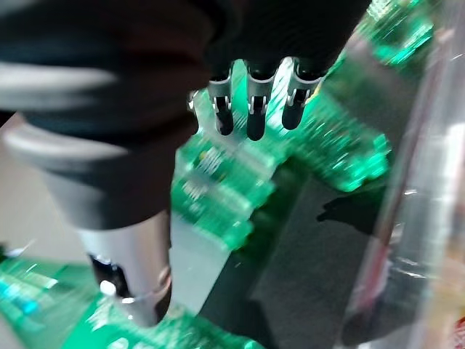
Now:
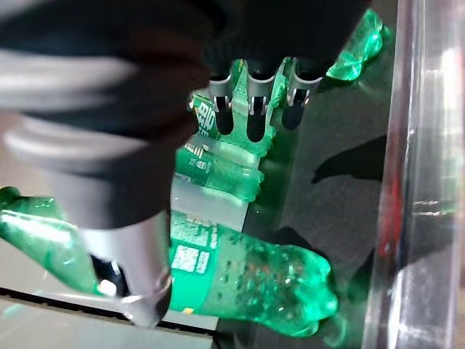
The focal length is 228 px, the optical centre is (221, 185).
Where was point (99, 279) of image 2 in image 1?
on the gripper
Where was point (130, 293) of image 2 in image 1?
on the gripper
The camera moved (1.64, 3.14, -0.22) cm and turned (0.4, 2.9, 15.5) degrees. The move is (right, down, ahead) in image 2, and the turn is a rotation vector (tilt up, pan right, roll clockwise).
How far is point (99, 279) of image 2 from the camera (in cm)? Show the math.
Match in image 1: it moves with the camera, so can't triangulate
Depth ≈ 7.5 cm
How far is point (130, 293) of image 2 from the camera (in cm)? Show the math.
Match in image 1: it moves with the camera, so can't triangulate
Depth ≈ 7.7 cm
